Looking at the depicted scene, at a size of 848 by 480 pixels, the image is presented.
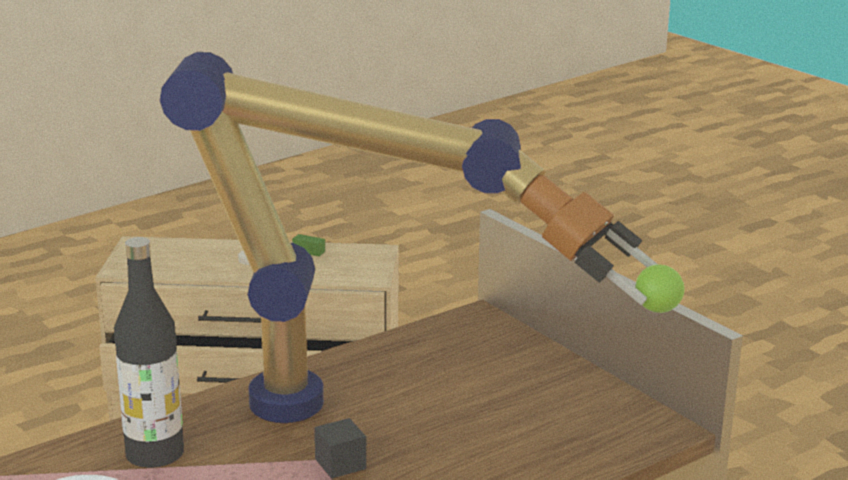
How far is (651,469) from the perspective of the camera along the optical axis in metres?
1.781

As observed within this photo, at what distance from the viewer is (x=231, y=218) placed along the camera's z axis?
177.0cm

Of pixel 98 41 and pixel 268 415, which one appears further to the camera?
pixel 98 41

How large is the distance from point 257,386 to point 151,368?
0.705 feet

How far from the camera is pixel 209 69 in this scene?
1695mm

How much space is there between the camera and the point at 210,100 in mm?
1684

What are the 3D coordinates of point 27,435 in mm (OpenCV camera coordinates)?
(-961, 474, 3312)

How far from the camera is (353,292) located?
273.9cm

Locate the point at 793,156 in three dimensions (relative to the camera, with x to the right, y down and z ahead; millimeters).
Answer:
(1394, -315, 5152)

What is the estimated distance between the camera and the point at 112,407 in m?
2.875

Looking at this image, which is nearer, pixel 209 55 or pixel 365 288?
pixel 209 55

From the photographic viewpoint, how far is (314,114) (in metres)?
1.747

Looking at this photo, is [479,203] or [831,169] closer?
[479,203]

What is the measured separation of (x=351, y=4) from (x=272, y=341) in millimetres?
3397

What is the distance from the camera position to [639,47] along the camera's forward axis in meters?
6.301

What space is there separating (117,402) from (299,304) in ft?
3.965

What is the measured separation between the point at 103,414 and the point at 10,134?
50.78 inches

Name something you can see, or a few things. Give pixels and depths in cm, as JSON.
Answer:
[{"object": "block", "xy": [340, 448], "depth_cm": 172.6}]
